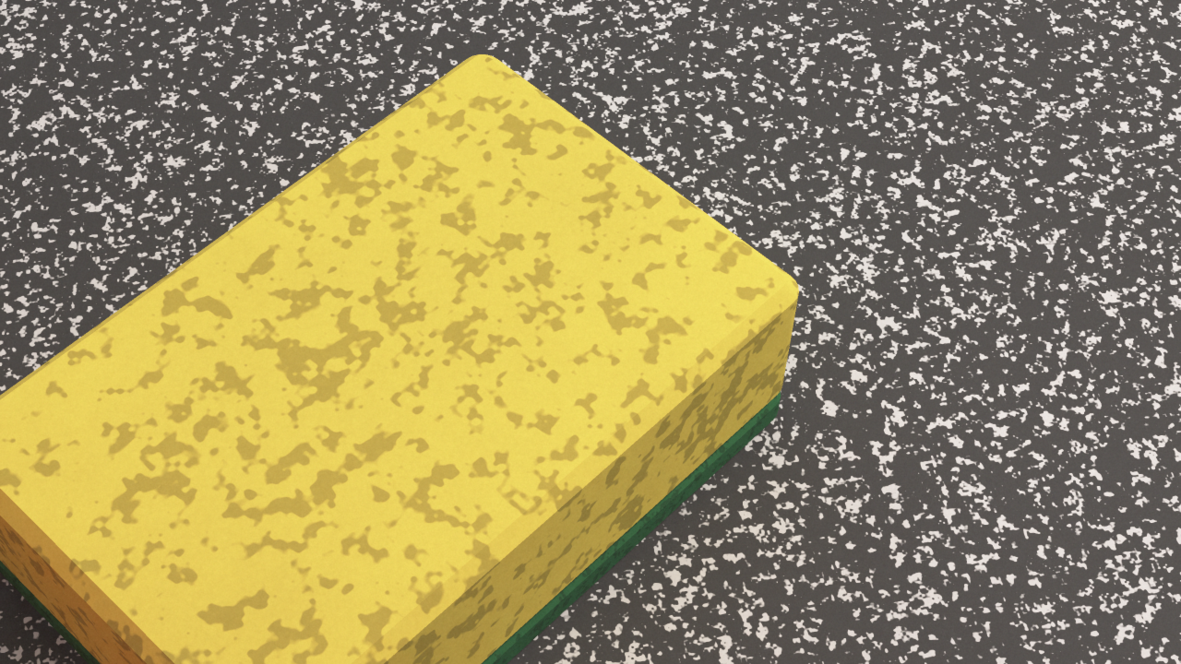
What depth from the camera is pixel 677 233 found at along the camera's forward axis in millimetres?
275

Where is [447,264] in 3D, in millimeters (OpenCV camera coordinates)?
(-20, -9, 271)

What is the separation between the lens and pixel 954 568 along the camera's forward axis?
282 mm

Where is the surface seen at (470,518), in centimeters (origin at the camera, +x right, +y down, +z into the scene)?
(-1.5, 2.4, 24.8)

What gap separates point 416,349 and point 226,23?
10.6cm

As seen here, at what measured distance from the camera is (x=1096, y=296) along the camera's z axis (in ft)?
1.020

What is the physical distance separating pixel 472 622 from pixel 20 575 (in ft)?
0.210

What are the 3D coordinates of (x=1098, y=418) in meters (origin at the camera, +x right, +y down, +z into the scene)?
(0.077, 0.013, 0.298)

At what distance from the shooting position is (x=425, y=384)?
0.259 meters

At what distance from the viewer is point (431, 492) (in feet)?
0.819

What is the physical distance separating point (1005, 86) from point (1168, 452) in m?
0.076

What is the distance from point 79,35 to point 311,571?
138 millimetres

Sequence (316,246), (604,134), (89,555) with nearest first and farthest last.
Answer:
(89,555) → (316,246) → (604,134)

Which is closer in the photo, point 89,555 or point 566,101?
point 89,555

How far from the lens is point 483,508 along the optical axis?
24.8 cm

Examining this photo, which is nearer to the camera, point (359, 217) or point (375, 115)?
point (359, 217)

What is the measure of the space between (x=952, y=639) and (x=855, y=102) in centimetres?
10.1

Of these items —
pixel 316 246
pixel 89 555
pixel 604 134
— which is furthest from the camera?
pixel 604 134

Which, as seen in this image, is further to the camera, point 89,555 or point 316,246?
point 316,246

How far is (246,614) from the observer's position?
0.785 feet

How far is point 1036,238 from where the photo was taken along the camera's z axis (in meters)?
0.318

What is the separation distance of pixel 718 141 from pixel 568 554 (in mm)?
93

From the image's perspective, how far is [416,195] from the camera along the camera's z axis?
0.912 ft
